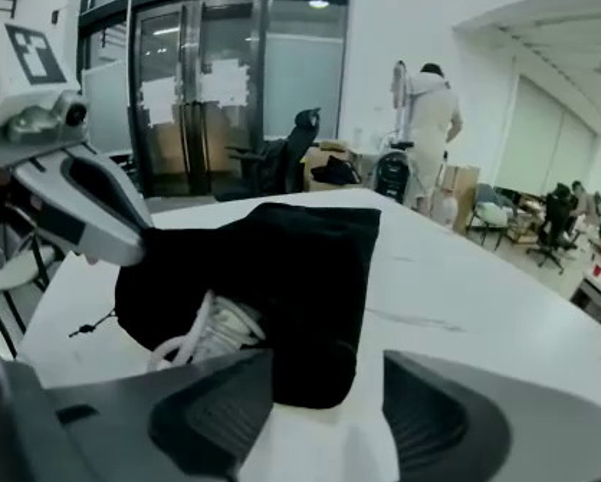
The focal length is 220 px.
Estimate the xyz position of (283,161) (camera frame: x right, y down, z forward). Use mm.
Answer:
(-128, -578, 1550)

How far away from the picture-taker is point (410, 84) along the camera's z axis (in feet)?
3.879

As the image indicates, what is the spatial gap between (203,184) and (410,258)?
289.1 centimetres

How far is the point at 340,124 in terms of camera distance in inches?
89.15

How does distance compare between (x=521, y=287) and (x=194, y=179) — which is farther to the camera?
(x=194, y=179)

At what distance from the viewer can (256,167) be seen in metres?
1.400

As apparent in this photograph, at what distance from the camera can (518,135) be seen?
2.103 meters

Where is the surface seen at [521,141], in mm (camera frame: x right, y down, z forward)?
(3289, -1555, 2139)

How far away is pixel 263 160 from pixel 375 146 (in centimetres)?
127.9

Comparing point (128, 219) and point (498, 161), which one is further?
point (498, 161)

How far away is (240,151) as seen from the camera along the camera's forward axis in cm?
176.6

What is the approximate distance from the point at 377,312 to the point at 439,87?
1.688 m

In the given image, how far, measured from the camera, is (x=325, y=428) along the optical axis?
0.403ft

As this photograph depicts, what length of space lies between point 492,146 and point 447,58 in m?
1.312

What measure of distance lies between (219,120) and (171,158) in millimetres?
787

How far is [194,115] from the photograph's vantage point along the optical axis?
2.290 meters

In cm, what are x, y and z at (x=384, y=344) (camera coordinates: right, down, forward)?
(7.7, 9.7, 18.1)

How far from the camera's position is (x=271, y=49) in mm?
1982

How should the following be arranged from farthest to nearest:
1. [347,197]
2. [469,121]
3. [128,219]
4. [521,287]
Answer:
[469,121], [347,197], [521,287], [128,219]

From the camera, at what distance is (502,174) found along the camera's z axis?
7.972 ft

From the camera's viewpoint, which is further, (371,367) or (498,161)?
(498,161)

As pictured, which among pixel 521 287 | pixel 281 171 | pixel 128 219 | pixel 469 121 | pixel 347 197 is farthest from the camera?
pixel 469 121

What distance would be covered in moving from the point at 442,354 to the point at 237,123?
2806mm
